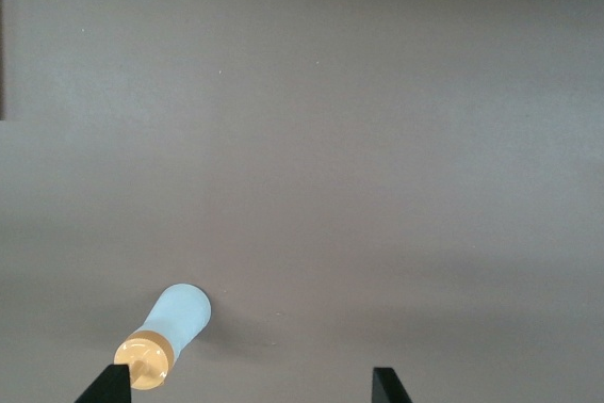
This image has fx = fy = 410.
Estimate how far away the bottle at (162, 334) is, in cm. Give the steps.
Actual size ~ 4.7 cm
Edge pixels: (145, 322), (181, 349)
Size in the image = sqrt((181 - 145)**2 + (349 - 322)**2) = 45 px
Depth = focal length * actual size / size in the image = 410 * 4.7 / 45 = 42.8 cm
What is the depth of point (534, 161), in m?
0.49
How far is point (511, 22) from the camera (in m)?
0.47
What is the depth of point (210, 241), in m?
0.53
